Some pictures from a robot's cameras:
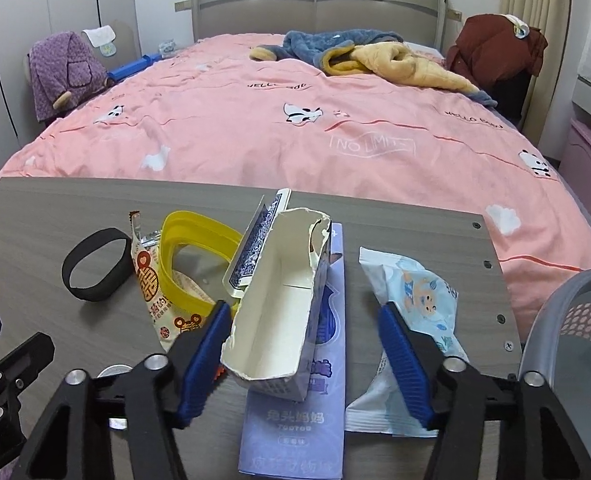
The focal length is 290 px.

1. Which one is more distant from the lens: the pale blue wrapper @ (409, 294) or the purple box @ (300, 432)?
pale blue wrapper
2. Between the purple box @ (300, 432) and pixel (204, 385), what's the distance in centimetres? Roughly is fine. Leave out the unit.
5
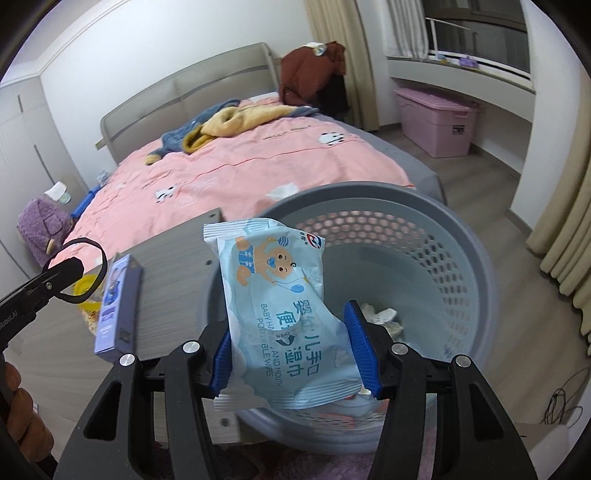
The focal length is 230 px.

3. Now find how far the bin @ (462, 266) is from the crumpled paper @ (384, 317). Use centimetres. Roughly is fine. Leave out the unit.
20
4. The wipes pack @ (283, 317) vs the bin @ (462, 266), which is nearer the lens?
wipes pack
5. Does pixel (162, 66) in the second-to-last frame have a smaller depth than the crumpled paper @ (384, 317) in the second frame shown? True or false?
false
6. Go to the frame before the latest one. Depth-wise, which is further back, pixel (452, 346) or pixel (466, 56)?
pixel (466, 56)
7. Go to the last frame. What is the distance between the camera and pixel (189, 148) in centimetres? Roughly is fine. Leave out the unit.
91
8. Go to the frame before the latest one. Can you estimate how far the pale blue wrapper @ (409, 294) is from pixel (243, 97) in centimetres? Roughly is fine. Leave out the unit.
63
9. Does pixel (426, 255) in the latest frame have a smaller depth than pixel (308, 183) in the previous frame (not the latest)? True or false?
true
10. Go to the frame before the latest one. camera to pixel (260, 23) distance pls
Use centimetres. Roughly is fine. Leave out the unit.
166
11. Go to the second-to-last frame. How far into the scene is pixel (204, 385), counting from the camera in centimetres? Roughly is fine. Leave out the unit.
8
